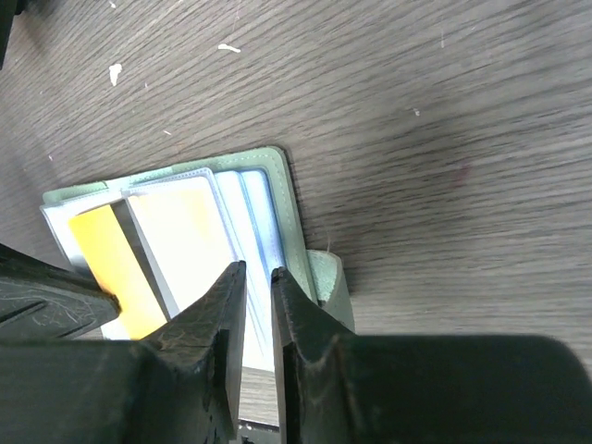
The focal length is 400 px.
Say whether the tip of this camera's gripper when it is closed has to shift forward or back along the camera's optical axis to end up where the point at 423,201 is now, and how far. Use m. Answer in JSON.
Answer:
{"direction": "back", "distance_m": 0.018}

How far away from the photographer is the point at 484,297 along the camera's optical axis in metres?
0.13

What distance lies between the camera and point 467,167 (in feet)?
0.40

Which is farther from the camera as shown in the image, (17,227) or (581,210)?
(17,227)

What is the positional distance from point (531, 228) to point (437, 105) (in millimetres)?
44

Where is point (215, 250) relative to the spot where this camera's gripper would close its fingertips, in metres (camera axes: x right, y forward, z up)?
(-0.019, 0.018, 0.008)

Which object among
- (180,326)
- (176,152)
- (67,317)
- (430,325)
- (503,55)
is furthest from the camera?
(67,317)

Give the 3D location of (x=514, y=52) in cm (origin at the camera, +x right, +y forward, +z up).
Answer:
(5.5, 10.6, 4.3)

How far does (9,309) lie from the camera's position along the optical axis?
190mm

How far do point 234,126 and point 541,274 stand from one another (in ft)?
0.37

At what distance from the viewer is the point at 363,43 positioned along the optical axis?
0.12 meters

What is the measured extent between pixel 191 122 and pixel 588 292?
14.7cm

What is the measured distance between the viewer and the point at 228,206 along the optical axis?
157 millimetres

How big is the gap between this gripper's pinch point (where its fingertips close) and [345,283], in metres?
0.03

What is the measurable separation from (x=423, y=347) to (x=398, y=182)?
10.2 centimetres

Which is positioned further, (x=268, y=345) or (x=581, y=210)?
(x=268, y=345)

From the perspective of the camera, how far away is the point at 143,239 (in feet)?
0.61

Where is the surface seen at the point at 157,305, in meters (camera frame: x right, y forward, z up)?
(-0.071, 0.199, -0.043)

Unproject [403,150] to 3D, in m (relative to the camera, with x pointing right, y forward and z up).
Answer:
(0.033, 0.127, 0.022)

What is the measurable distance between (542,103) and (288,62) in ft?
0.25

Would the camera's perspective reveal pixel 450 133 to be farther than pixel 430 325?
No

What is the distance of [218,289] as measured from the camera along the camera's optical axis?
113 mm

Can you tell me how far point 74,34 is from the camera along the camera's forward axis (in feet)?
0.58

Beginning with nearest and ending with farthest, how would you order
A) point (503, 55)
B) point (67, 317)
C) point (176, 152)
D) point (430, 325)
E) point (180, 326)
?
1. point (180, 326)
2. point (503, 55)
3. point (430, 325)
4. point (176, 152)
5. point (67, 317)

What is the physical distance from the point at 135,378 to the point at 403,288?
12.1cm

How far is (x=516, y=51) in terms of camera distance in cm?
10.6

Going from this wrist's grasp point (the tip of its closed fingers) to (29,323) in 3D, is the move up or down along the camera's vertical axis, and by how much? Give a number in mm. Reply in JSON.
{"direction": "down", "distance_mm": 32}
